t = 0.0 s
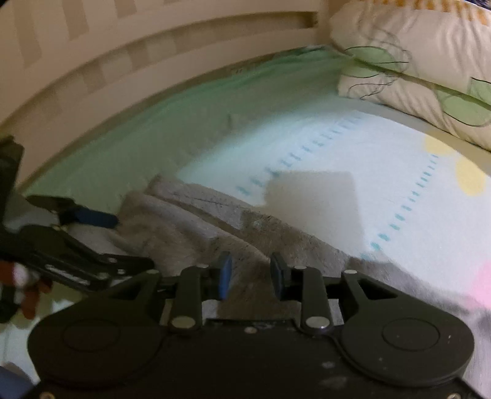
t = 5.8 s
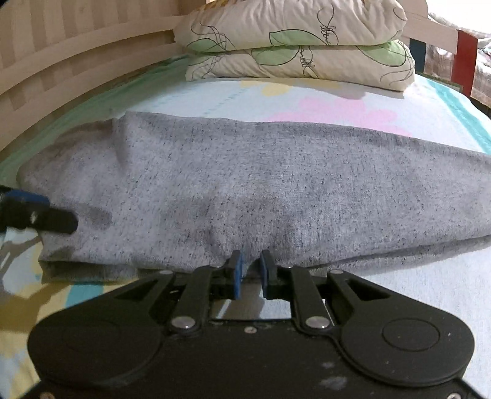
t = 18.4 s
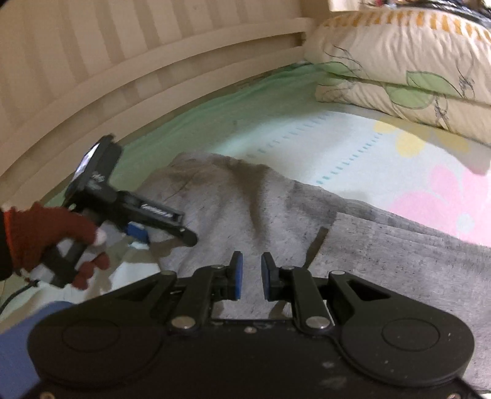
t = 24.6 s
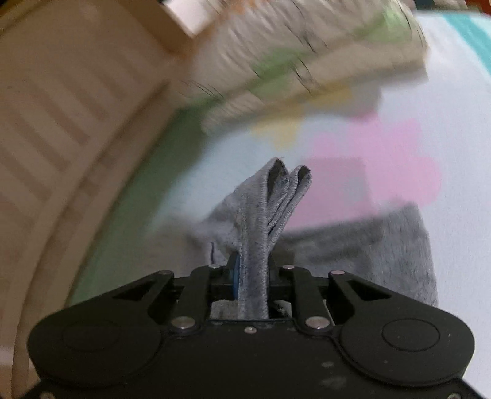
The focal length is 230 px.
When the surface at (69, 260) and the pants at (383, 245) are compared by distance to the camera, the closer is the pants at (383, 245).
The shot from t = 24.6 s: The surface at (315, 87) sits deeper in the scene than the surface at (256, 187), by 250mm.
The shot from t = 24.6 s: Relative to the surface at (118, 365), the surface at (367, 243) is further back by 194mm.
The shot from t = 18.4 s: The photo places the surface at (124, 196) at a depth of 228mm.
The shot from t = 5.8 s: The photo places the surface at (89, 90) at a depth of 559mm.
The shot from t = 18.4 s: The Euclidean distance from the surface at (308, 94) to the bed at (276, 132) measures 271mm.
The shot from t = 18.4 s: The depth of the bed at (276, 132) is 505mm.
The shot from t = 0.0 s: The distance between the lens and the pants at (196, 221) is 201mm.
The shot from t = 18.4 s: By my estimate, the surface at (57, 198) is 517mm from the camera.
